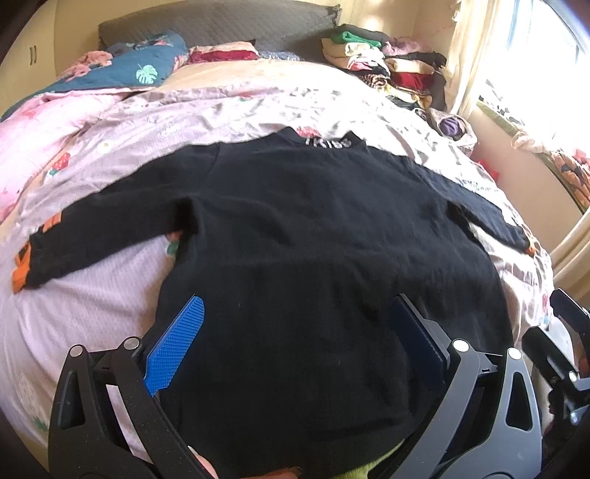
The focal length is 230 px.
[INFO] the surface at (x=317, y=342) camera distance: 16.8 centimeters.
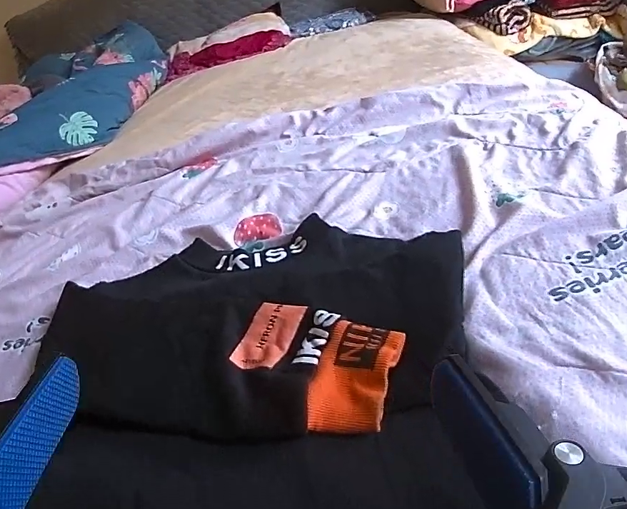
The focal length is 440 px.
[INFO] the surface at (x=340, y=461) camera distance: 24.7 centimeters.
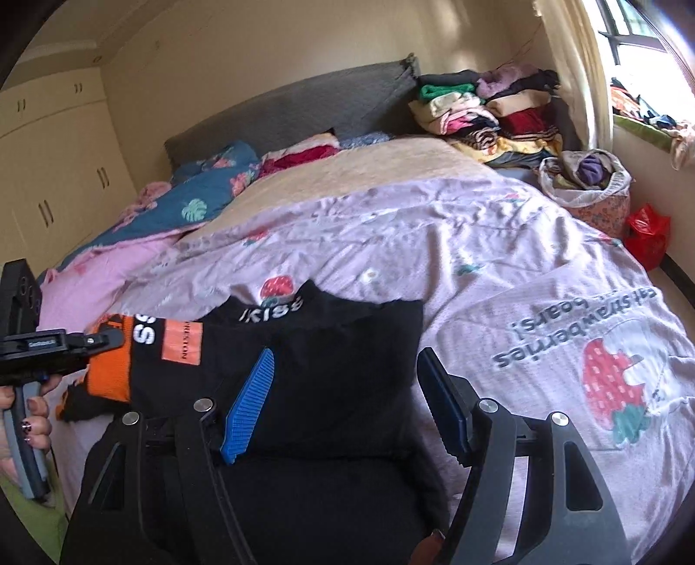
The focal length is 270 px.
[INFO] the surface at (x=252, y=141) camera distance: 173.6 centimeters.
